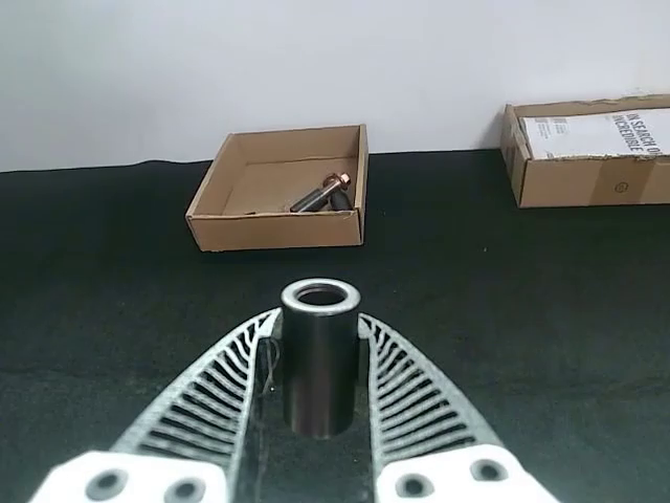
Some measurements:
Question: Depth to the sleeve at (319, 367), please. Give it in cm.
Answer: 12.0 centimeters

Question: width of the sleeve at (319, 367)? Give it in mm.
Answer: 20 millimeters

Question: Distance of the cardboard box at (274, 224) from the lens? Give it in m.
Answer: 0.428 meters

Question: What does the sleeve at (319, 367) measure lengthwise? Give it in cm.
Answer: 4.3 centimeters

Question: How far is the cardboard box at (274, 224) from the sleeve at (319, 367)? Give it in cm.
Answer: 31.6 centimeters

